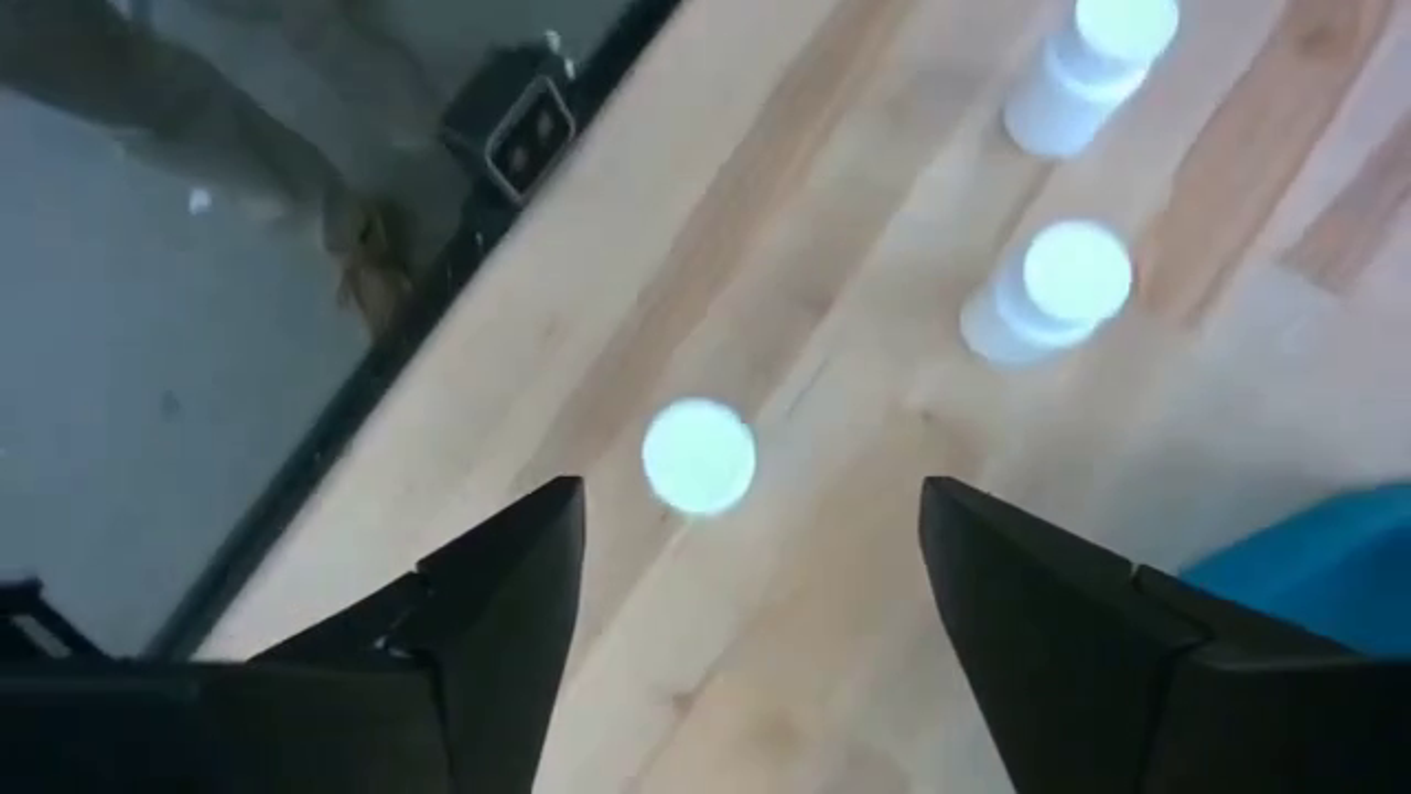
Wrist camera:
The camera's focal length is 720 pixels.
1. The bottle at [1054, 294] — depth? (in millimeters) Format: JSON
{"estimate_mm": 236}
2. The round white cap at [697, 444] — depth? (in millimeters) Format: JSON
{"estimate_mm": 236}
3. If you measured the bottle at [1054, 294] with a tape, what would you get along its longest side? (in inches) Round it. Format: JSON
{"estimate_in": 3}
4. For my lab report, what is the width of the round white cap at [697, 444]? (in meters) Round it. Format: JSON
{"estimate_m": 0.04}
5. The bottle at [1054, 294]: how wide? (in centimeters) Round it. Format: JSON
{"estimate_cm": 4}
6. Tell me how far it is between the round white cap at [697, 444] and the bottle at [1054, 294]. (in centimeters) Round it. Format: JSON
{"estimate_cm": 13}
